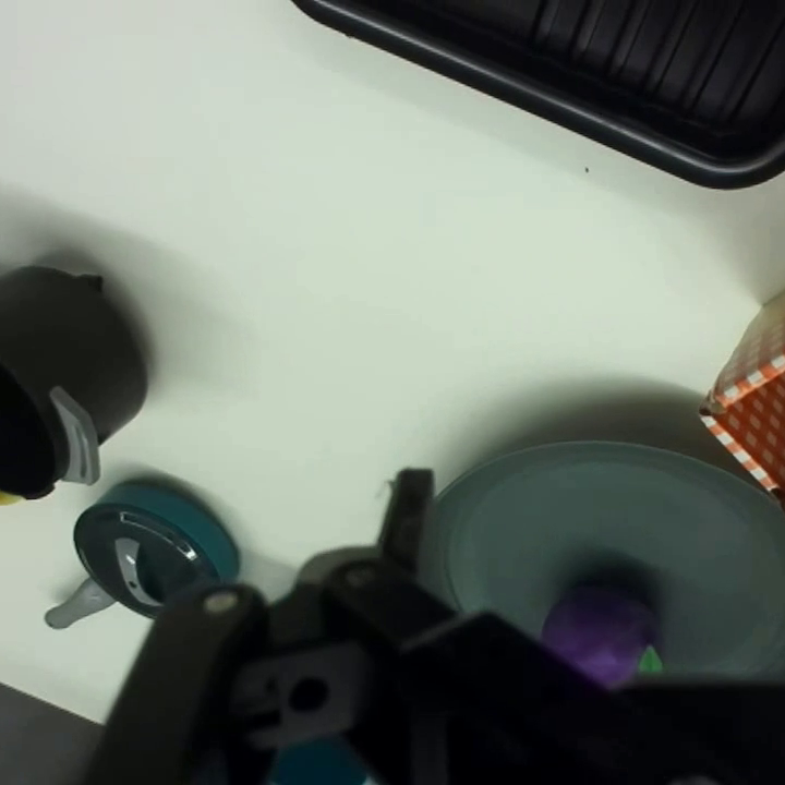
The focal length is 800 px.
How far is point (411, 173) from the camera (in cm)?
39.6
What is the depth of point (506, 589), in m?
0.530
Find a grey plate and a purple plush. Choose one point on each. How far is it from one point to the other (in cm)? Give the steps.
Grey plate: pixel (578, 510), depth ≈ 48.3 cm
Purple plush: pixel (602, 628), depth ≈ 45.1 cm
Difference in the image plane ≈ 6.3 cm
Depth difference = 48.3 - 45.1 = 3.2 cm
Total distance = √(difference in the image plane² + depth difference²) = √(6.3² + 3.2²) = 7.1 cm
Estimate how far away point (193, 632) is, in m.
0.101
